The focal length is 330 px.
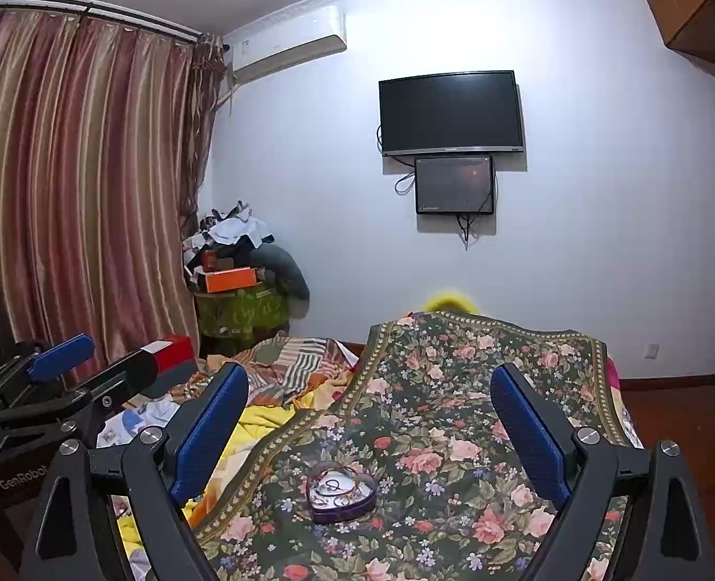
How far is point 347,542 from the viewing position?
0.323 m

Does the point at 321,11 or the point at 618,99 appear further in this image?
the point at 321,11

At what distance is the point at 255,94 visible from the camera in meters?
1.898

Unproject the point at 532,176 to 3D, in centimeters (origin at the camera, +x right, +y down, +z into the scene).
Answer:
(86.4, -56.1, 137.6)

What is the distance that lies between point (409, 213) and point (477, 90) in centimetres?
75.6

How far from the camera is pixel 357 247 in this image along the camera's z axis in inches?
72.40

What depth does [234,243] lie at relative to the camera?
1705 millimetres

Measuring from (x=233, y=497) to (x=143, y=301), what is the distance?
1611 mm

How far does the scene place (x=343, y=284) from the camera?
75.90 inches

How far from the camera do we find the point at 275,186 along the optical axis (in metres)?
1.962

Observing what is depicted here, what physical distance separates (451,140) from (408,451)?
144.0 cm

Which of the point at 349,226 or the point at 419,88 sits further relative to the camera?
the point at 349,226

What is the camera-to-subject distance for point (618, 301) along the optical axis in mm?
1313

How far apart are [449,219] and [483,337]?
838 millimetres

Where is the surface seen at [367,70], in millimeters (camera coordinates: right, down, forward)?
(49, -1264, 1573)

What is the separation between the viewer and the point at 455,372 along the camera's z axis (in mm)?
846

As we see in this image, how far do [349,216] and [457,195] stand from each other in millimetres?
622

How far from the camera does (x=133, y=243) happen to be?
61.71 inches

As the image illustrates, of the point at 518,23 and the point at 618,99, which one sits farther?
the point at 518,23

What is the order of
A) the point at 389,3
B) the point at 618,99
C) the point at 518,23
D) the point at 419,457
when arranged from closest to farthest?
the point at 419,457, the point at 618,99, the point at 518,23, the point at 389,3

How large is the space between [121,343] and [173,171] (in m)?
1.119

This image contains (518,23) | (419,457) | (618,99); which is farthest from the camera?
(518,23)

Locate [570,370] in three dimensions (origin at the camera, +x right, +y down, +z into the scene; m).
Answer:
(0.602, 0.232, 0.764)
